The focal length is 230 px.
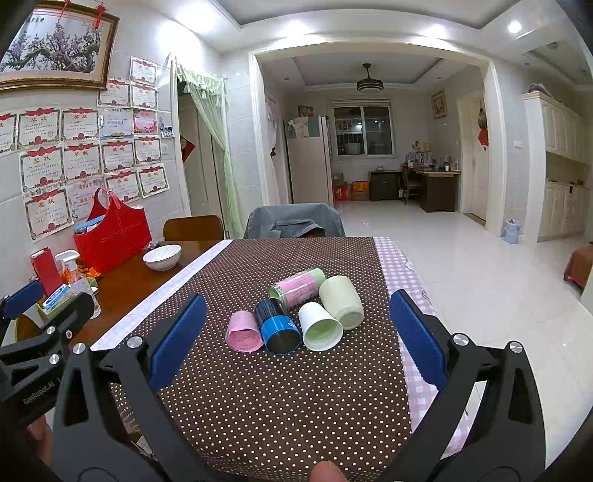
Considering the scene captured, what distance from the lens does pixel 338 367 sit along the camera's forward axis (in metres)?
0.333

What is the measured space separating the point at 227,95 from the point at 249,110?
1.225 ft

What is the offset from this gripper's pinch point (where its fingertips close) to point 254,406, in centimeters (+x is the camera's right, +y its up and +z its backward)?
(-6.7, -23.3, -13.7)

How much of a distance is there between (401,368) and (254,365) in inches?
10.04

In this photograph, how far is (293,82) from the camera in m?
3.637

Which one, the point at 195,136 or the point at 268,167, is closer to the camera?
the point at 195,136

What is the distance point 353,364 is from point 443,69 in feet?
13.914

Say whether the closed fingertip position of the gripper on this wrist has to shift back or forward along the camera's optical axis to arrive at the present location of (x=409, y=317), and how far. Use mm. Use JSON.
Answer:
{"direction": "back", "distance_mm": 43}

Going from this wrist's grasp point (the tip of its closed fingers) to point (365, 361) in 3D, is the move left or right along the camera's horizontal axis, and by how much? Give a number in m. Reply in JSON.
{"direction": "right", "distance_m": 0.116}

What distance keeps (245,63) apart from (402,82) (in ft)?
11.254

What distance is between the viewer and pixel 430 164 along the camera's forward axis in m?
4.175

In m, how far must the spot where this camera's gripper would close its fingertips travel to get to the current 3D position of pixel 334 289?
0.345

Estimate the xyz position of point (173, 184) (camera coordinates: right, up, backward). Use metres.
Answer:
(-0.950, 0.347, -1.557)

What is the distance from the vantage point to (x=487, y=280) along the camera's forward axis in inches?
59.04

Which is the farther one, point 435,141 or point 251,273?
point 435,141

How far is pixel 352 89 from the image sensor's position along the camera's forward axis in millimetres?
4323

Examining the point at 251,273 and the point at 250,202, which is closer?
the point at 251,273

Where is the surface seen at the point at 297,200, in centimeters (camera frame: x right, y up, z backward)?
(-0.3, 52.8, -417.6)

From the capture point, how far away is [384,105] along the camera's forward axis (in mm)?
4333

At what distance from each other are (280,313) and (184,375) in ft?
0.733

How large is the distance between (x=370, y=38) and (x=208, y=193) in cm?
263.6

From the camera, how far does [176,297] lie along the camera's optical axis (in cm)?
57.6

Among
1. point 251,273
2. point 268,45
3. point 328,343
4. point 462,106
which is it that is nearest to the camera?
point 328,343

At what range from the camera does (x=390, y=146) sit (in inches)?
182.21

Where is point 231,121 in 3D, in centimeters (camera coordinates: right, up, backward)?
(-76.5, 125.2, -237.4)

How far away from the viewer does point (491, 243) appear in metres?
2.107

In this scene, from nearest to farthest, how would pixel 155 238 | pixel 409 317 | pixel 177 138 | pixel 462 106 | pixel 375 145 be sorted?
pixel 409 317 < pixel 155 238 < pixel 177 138 < pixel 462 106 < pixel 375 145
